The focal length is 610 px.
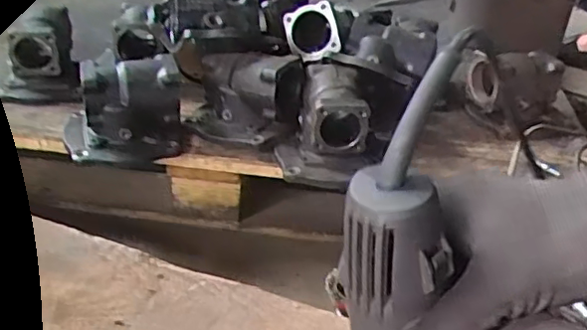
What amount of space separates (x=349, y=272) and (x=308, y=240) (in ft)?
1.892

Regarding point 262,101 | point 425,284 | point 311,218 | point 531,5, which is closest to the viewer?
point 425,284

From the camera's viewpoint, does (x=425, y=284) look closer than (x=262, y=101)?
Yes

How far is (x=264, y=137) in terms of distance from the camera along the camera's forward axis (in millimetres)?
809

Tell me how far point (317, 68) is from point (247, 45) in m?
0.101

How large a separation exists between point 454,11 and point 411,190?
98.6 centimetres

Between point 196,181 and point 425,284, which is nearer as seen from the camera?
point 425,284

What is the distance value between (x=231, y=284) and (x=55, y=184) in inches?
15.41

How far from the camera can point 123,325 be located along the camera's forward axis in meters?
0.584

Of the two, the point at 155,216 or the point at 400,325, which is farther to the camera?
the point at 155,216

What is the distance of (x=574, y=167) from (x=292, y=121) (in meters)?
0.394

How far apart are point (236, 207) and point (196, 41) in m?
0.235

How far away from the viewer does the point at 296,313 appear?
2.013ft

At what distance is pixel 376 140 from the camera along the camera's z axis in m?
0.840

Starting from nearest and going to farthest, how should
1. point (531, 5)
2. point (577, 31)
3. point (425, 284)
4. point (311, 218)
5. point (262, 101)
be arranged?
point (425, 284) → point (262, 101) → point (311, 218) → point (531, 5) → point (577, 31)

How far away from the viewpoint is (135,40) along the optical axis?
1045mm

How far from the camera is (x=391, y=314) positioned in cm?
31.0

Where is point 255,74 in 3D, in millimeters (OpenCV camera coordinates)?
(-50, -118, 792)

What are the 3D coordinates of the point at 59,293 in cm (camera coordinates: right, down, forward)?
(-23.6, 13.0, 61.2)

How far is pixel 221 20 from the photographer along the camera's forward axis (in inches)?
33.24

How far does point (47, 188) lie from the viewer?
881 mm

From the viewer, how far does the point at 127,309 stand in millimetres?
600

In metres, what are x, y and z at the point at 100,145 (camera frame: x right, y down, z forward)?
(-0.244, -0.025, 0.771)
